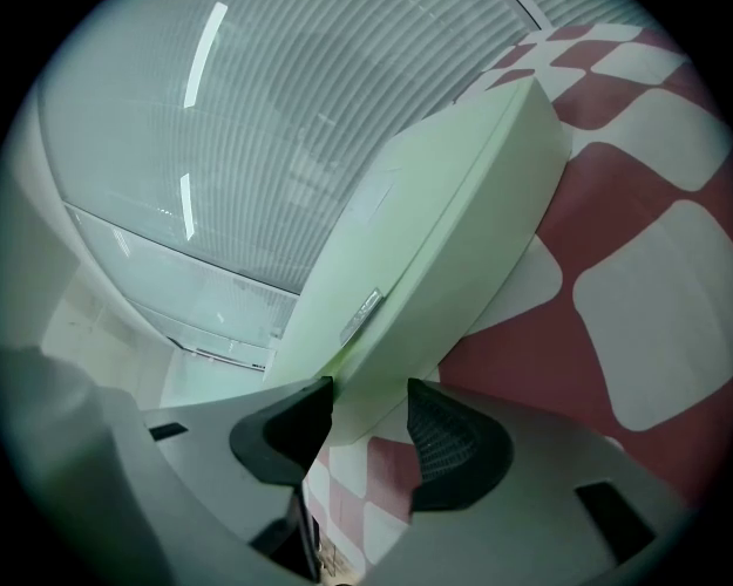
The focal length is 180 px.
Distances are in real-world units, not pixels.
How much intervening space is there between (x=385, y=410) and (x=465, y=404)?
0.268 feet

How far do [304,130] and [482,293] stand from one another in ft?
1.422

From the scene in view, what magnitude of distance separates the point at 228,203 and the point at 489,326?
2.062ft

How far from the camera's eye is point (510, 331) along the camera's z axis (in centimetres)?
8.0

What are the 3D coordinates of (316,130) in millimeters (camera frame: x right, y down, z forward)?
(-105, -335, 281)

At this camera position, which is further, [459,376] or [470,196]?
[459,376]

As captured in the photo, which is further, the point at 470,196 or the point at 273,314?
the point at 273,314

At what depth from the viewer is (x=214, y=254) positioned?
56.2 cm

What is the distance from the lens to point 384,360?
0.336 ft

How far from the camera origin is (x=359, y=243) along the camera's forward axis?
0.145 m

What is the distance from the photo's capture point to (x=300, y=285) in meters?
0.724

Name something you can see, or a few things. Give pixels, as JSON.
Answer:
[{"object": "folder", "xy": [425, 216]}]

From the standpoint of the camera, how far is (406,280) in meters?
0.093

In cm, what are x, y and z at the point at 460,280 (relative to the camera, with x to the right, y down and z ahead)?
(5.4, -0.7, 9.4)

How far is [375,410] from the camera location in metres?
0.125

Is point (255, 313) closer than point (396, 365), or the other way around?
point (396, 365)

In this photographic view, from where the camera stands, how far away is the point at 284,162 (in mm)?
332

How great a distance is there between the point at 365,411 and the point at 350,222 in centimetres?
18.5
